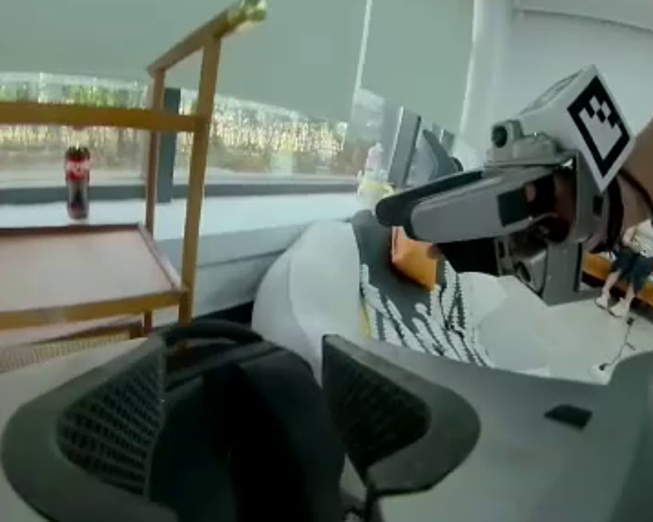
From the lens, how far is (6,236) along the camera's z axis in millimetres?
280

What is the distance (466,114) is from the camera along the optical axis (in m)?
2.456

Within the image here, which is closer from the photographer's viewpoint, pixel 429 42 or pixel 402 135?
pixel 429 42

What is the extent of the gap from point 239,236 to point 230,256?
0.068m

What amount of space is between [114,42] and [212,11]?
1.027ft

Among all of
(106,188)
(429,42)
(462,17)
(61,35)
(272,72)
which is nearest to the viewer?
(61,35)

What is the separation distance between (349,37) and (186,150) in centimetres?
86.8

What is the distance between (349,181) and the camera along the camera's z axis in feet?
5.339

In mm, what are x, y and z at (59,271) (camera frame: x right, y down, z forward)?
(-381, 36, 286)

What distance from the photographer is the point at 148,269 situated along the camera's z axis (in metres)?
0.365

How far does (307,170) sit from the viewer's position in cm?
139.7

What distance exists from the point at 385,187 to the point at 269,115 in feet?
2.035

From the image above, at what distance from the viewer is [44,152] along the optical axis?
0.499 meters

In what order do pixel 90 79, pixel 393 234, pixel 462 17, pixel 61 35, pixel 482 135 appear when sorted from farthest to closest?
pixel 482 135
pixel 462 17
pixel 393 234
pixel 90 79
pixel 61 35

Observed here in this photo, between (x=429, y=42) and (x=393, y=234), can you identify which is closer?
(x=393, y=234)

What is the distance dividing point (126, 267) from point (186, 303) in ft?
0.397

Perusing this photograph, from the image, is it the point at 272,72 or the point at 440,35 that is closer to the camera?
the point at 272,72

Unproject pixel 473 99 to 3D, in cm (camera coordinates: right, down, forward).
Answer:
(151.0, -144.9, 237.3)

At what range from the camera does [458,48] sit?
6.290 feet

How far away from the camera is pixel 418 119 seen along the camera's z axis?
184.8 centimetres

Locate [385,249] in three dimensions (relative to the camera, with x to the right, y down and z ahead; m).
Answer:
(0.215, -0.040, 1.038)

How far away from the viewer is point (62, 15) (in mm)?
276

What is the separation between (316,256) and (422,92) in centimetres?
154.6
